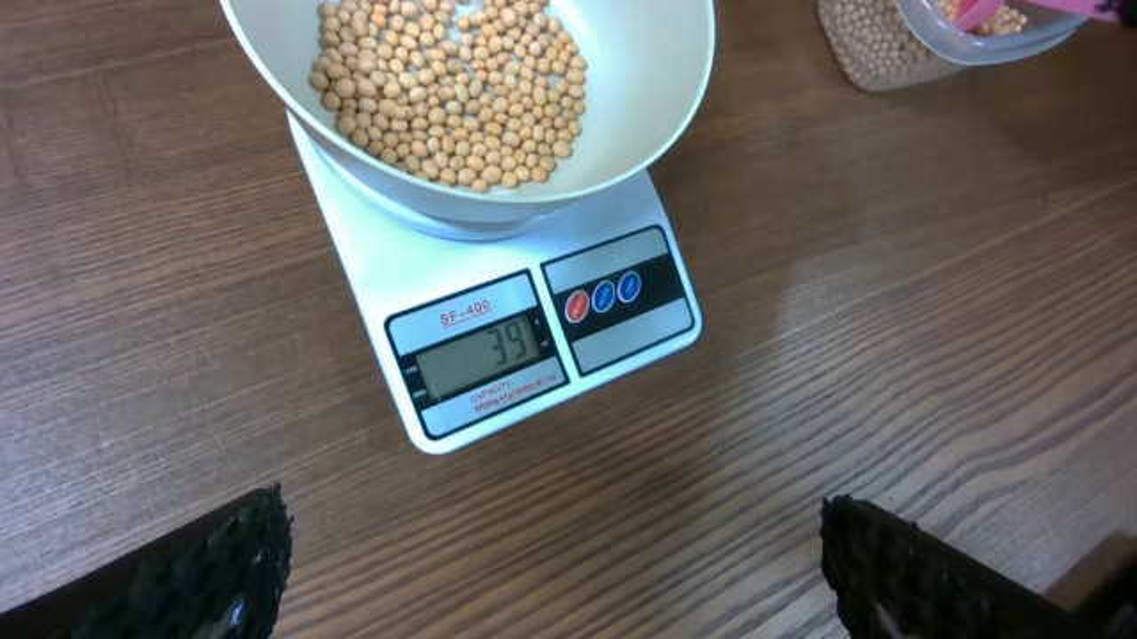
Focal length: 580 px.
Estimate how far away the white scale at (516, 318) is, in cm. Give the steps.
Real size ~ 14.8 cm
Edge pixels: (355, 289), (648, 177)
Size in pixels = sqrt((648 - 355)**2 + (289 - 177)**2) = 314 px
Distance from the camera = focal length * real size / size in pixels = 580 * 14.8 / 314 = 27.3 cm
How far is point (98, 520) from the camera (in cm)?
21.2
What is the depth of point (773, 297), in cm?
32.5
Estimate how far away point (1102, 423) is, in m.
0.390
